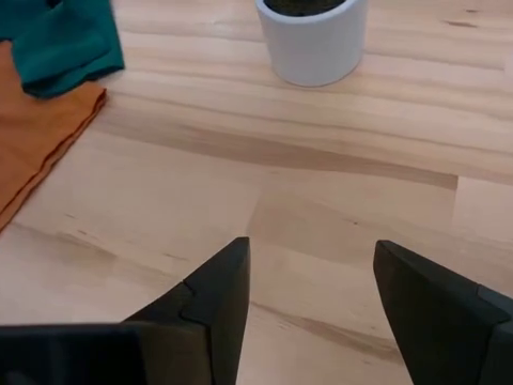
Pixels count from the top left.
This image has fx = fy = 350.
### in my own camera frame should I move up or down so I'm pointing straight at the pot at column 312, row 39
A: up B: down
A

### Where does the pot at column 312, row 39 sit laterally compared with the fingertips?
A: left by 0.8 inches B: right by 0.8 inches
B

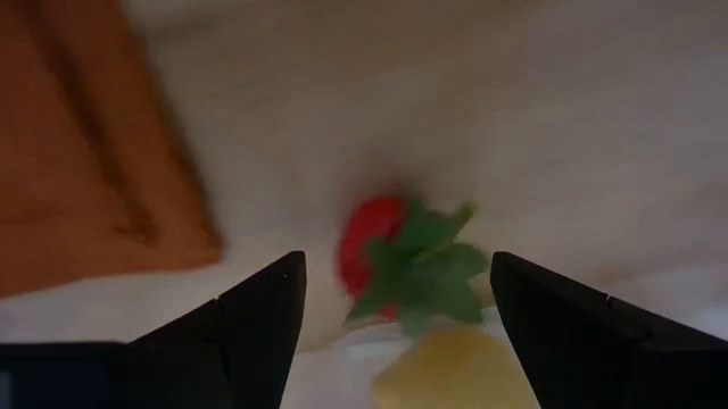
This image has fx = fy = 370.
### in my own camera frame should I move up or down so I'm pointing straight at the orange cloth at column 80, row 160
A: up B: down
A

### Where does the orange cloth at column 80, row 160 sit laterally compared with the fingertips?
A: right by 3.0 inches B: left by 3.0 inches
B

